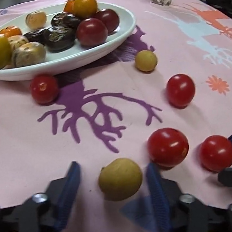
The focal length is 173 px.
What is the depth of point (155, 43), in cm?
23.7
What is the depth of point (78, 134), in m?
0.144
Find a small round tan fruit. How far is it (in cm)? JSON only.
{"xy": [120, 178], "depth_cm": 10.2}
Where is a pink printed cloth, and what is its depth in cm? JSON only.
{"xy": [0, 140], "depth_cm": 13.7}
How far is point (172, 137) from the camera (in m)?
0.112
